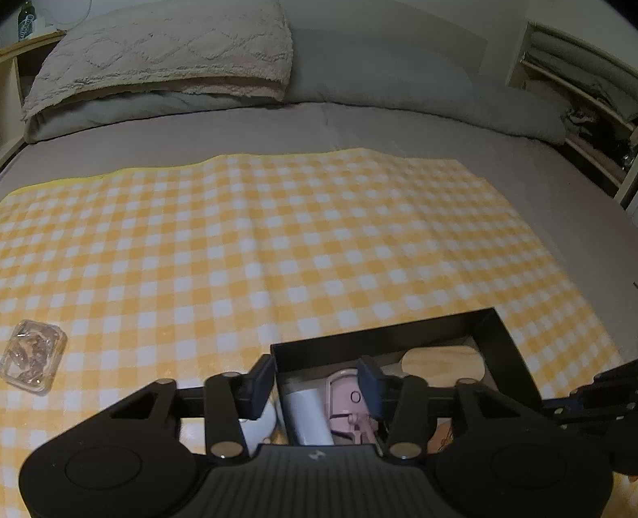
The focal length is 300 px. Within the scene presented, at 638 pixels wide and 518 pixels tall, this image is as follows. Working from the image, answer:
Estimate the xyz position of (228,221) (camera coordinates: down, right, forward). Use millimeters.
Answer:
(-48, -112, 367)

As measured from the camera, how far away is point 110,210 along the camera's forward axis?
0.355 meters

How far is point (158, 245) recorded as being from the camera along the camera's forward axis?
12.90 inches

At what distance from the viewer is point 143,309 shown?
264 millimetres

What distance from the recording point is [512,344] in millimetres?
211

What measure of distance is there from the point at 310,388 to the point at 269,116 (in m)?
0.633

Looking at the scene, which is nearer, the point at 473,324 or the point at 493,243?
the point at 473,324

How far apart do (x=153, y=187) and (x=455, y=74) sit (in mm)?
1054

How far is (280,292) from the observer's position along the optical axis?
0.304 meters

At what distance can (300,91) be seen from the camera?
726 mm

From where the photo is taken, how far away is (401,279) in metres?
0.336

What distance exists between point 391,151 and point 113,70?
0.667m

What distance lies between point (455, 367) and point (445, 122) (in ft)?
2.884

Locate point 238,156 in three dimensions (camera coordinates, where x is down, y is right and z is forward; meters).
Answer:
(-0.172, -0.132, 0.471)

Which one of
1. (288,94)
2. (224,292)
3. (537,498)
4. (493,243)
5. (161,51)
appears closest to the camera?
(537,498)

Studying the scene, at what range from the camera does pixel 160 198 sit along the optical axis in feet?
1.274

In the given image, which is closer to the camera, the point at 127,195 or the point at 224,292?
the point at 224,292

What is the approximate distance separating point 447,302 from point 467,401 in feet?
0.866

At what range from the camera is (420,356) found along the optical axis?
9.39 inches

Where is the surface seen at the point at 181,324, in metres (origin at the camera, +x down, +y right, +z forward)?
(0.059, -0.131, 0.262)

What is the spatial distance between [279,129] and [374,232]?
0.361 metres

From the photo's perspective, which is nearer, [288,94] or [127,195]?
[127,195]

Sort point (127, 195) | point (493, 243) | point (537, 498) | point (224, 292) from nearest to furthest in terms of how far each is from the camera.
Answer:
point (537, 498), point (224, 292), point (127, 195), point (493, 243)
